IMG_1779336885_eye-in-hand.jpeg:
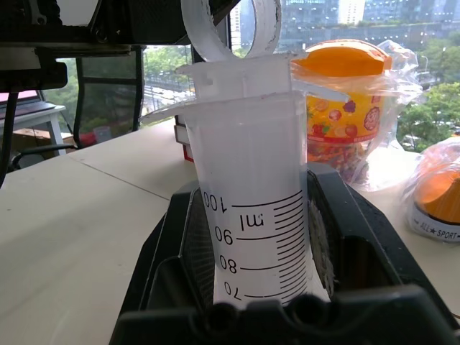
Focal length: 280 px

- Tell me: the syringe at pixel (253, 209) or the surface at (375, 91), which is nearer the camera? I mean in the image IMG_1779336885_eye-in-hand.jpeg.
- the syringe at pixel (253, 209)
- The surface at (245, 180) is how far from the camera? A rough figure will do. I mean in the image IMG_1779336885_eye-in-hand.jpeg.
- 8 cm
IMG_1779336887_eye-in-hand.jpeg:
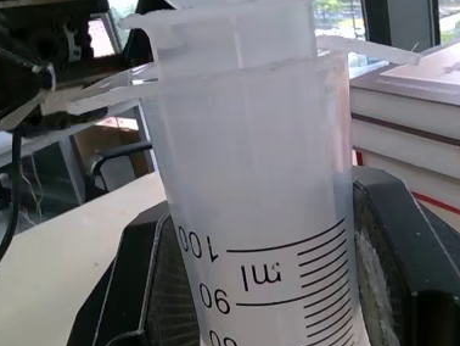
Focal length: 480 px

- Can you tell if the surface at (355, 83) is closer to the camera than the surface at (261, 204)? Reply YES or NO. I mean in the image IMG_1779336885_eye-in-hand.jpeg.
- NO
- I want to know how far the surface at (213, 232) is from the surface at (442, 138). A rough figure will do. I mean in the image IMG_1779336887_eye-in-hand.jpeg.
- 39 cm
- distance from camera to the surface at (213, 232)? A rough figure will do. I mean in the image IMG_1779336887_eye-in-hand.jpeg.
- 8 cm
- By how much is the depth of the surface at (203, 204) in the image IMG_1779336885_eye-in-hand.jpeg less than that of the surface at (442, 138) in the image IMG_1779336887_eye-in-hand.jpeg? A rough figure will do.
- 33 cm
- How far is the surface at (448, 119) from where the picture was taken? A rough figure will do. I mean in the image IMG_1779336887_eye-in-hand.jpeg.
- 40 cm
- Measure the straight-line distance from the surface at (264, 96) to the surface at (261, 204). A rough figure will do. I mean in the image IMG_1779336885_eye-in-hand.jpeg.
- 3 cm
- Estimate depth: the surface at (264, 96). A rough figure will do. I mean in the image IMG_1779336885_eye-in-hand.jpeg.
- 7 cm
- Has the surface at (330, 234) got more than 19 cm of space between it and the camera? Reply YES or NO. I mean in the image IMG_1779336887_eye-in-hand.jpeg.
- NO
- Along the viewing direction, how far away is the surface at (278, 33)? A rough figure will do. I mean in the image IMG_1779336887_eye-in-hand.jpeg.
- 7 cm
